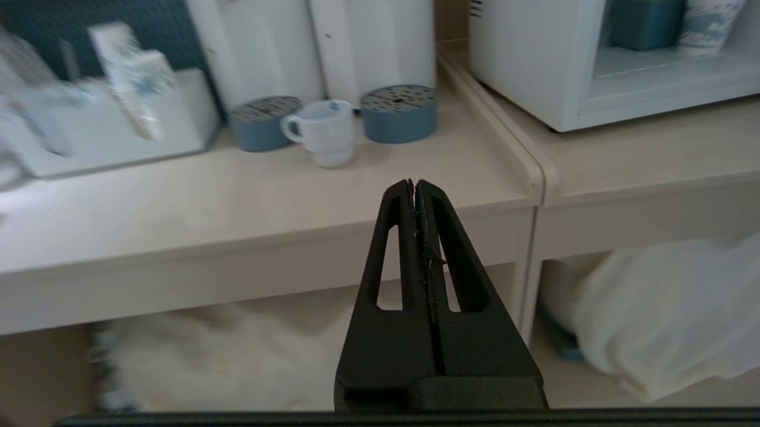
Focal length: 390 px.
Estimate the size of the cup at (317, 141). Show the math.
Physical span ≈ 9.2 cm
Edge pixels: (316, 102), (319, 165)
Span in the image = √((319 - 316)² + (165 - 102)²) = 63 px
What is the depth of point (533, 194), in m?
0.42
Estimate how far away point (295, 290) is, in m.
0.49
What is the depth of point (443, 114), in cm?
63.9
